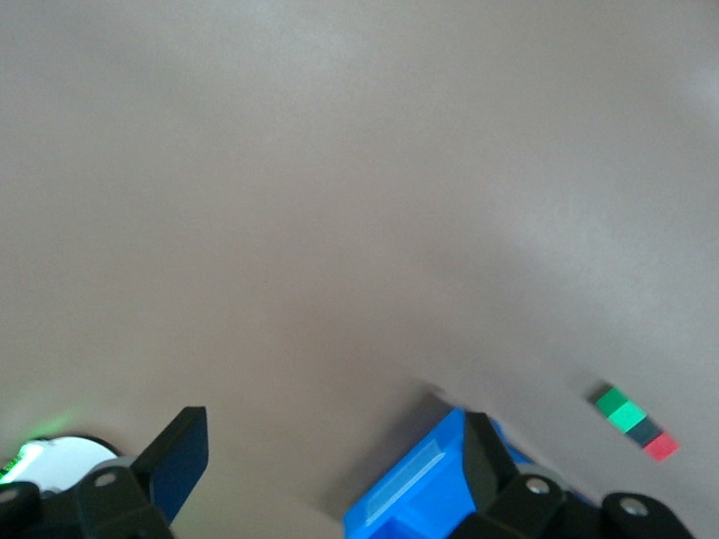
Q: What distance is the green cube near (612,408) from the camera at? (in inches) Roughly is fine. Digits only.
A: 21
Q: is the camera less than 40 inches away from the spot at pixel (8,297)
A: Yes
Q: Is the spot at pixel (518,482) at a shallower depth than the spot at pixel (218,500)?
A: Yes
Q: How much distance separates the camera from the spot at pixel (134,426)? (in inches) Roughly is fine. Digits only.
A: 24
Q: Judging by depth only, is the spot at pixel (217,486) nearer to the viewer than the spot at pixel (452,261)?
A: No
Q: depth of the spot at pixel (145,18)
(in inches) Roughly is fine. Digits only.
A: 18
